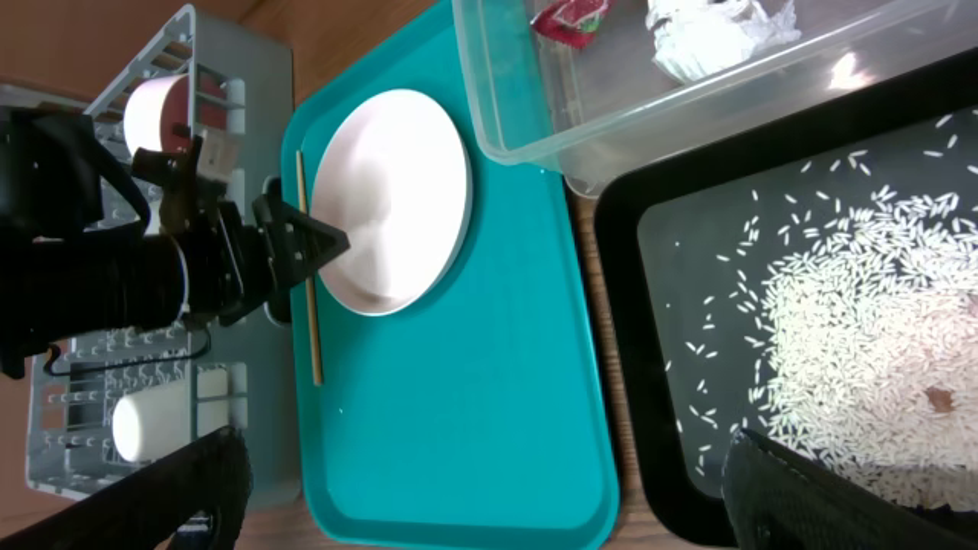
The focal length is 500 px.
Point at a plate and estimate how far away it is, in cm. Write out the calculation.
Pixel: (391, 190)
Endpoints: (391, 90), (391, 312)
Apparent size = 312 − 90 = 222 px
Real size ≈ 18.7 cm
Depth = focal length × real size ÷ apparent size = 500 × 18.7 ÷ 222 = 42.1 cm
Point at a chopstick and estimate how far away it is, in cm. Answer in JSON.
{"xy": [300, 173], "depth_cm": 50.6}
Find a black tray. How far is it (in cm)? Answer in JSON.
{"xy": [935, 90], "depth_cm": 20.3}
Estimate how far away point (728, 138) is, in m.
0.233
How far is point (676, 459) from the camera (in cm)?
26.9
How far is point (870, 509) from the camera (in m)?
0.063
